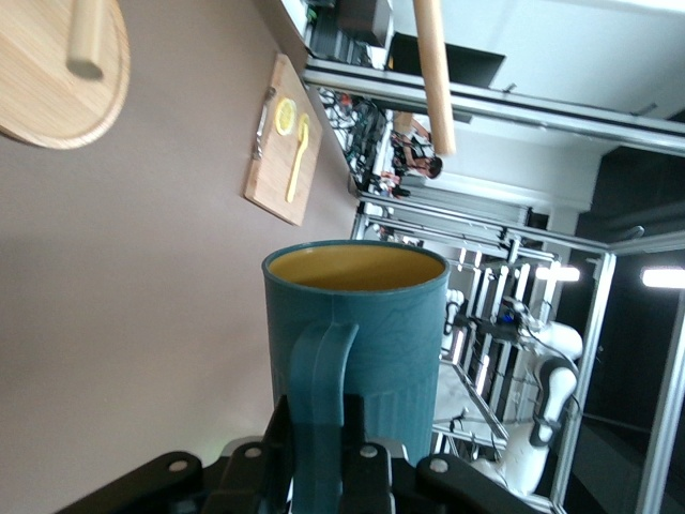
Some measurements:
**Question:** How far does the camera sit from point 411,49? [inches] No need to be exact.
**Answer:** 48

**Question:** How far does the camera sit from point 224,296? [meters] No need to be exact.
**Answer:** 0.66

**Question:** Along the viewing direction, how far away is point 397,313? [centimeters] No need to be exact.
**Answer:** 14

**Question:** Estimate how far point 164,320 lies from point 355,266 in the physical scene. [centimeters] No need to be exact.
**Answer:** 37

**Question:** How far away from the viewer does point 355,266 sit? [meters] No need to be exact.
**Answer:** 0.21

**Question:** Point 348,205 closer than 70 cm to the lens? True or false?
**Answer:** False.

